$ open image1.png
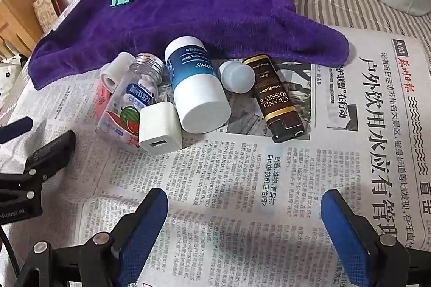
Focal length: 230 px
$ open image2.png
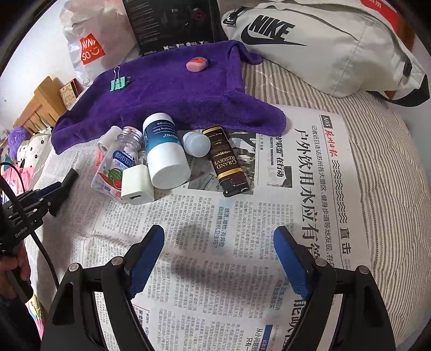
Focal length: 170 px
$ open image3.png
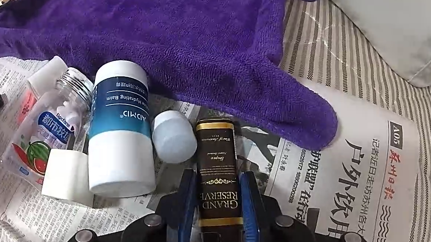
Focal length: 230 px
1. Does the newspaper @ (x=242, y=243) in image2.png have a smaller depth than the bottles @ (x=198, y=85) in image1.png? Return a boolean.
true
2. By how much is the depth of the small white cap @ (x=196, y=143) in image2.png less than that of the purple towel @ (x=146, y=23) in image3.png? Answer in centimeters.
4.0 cm
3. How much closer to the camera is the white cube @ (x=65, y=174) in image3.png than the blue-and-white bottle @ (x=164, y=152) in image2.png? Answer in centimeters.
3.3 cm
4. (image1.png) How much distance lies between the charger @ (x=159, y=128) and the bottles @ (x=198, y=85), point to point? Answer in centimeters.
about 3.9 cm
